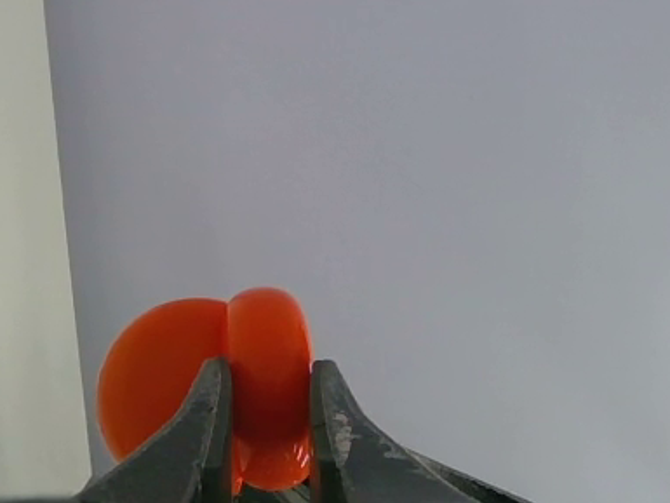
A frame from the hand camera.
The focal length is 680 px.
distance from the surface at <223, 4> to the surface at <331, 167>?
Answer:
around 22.2 centimeters
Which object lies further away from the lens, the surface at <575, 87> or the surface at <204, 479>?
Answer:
the surface at <575, 87>
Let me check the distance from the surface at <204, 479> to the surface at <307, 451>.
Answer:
around 6.3 centimeters
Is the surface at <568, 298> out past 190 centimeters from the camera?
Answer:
no
